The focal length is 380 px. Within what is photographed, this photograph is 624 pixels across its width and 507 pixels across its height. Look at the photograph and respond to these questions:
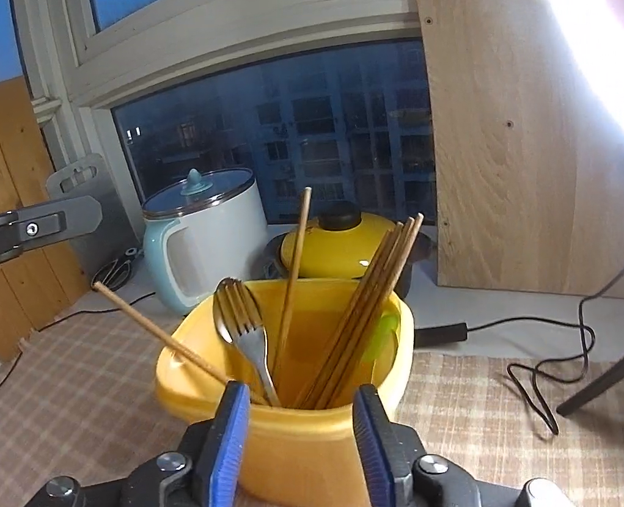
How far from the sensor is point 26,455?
291mm

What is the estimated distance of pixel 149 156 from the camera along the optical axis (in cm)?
69.1

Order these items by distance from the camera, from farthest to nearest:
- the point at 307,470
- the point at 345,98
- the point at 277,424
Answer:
the point at 345,98 > the point at 307,470 > the point at 277,424

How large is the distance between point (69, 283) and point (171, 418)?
1.391ft

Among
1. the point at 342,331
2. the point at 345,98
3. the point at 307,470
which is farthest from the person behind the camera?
the point at 345,98

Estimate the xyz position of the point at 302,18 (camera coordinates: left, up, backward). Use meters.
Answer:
(0.009, 0.304, -0.417)

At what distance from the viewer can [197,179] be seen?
0.498 meters

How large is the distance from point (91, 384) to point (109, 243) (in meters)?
0.379

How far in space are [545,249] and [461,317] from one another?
0.455ft

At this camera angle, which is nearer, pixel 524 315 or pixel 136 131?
pixel 524 315

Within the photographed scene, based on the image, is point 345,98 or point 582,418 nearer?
point 582,418

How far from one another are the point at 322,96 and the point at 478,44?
252 mm

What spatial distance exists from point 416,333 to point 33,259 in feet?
2.032

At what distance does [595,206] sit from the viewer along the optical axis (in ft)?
1.147

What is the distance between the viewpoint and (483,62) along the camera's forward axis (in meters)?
0.346

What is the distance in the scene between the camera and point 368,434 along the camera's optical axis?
9.0 centimetres

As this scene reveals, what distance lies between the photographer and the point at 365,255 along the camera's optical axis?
39.1 centimetres

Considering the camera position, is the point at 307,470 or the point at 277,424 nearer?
the point at 277,424

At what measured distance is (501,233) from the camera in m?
0.411

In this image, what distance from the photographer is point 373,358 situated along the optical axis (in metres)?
0.228

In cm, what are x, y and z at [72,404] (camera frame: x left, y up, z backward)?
(29.4, -17.9, -36.5)

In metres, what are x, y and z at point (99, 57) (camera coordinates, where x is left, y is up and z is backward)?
(0.372, 0.366, -0.532)

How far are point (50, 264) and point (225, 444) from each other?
2.170 ft
